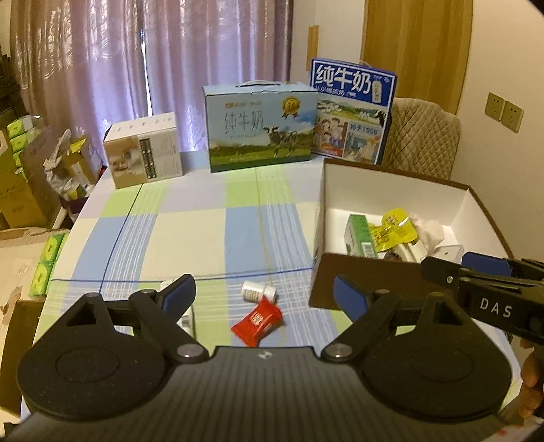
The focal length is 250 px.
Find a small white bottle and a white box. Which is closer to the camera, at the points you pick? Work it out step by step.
Small white bottle: pixel (254, 292), depth ≈ 34.8 cm
White box: pixel (142, 152), depth ≈ 53.5 cm
Compare the depths: 34.8 < 53.5
Answer: small white bottle
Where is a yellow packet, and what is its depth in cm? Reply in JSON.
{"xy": [395, 231], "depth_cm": 43.2}
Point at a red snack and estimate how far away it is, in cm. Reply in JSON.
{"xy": [265, 317], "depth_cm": 31.2}
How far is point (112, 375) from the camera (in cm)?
4.4
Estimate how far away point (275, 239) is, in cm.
46.3
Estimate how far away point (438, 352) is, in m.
0.050
